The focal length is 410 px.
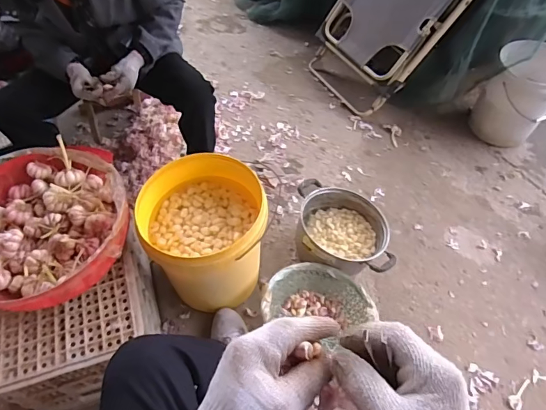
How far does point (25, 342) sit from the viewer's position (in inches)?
37.50

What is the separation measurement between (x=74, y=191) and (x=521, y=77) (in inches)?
81.05

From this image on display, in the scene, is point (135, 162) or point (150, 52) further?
point (135, 162)

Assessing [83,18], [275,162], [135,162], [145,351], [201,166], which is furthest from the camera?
[275,162]

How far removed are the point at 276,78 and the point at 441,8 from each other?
3.052 ft

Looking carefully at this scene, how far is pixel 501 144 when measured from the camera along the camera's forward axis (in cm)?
242.3

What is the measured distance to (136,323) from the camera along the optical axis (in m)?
0.965

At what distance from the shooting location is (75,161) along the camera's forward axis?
3.588 feet

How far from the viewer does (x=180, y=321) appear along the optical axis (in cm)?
128.8

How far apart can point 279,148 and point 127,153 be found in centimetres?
68.1

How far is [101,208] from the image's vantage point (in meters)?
1.092

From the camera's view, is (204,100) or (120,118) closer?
(204,100)

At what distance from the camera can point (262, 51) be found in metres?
2.699

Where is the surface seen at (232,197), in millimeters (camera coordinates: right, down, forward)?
(-119, -21, 1189)

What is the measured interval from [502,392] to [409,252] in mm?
533

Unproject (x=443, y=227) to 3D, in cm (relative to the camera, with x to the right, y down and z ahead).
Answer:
(72.5, 9.6, 181.3)

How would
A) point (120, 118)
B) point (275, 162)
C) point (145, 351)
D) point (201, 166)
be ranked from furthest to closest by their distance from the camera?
point (120, 118) → point (275, 162) → point (201, 166) → point (145, 351)

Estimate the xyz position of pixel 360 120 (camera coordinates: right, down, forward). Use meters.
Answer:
(0.471, -0.456, 2.277)

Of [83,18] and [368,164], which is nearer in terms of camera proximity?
[83,18]

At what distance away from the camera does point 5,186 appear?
3.633 ft

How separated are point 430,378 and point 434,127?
234.0 cm

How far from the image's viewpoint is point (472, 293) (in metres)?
1.595

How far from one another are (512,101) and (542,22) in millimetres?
384
